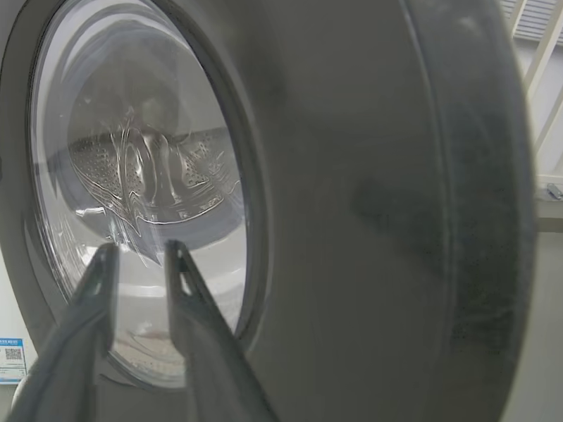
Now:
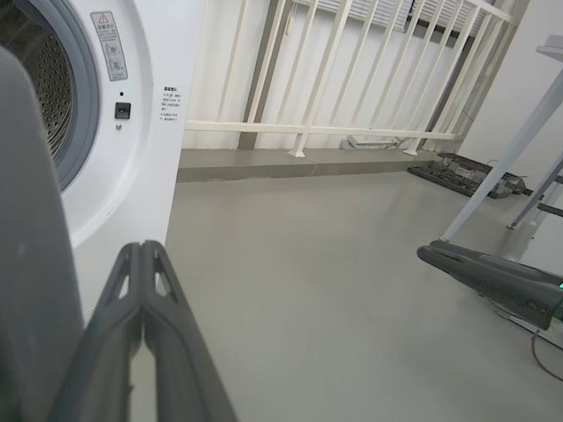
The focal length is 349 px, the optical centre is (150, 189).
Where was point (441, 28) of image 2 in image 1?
out of view
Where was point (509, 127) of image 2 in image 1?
out of view
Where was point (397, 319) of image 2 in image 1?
out of view
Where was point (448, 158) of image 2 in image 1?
out of view
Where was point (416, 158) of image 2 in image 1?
out of view
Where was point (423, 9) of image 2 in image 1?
out of view
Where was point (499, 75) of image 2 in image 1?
out of view
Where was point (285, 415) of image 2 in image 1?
out of view
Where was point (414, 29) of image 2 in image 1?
out of view
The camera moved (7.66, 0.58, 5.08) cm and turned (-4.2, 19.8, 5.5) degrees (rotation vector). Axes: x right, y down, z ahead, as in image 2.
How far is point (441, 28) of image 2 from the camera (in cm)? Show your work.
Match in image 1: out of view, so can't triangulate
Depth by eye ~ 158.9 cm
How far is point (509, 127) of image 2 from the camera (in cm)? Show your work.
Match in image 1: out of view, so can't triangulate
Depth by eye ~ 175.9 cm
